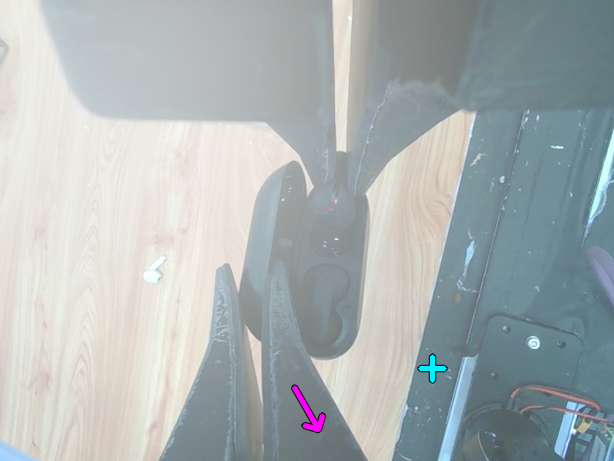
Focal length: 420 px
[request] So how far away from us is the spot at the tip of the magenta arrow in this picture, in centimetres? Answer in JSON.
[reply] {"estimate_cm": 8.2}
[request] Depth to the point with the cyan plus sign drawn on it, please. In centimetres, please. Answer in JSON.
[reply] {"estimate_cm": 37.8}
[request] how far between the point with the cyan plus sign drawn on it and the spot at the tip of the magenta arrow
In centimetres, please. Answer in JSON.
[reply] {"estimate_cm": 32.9}
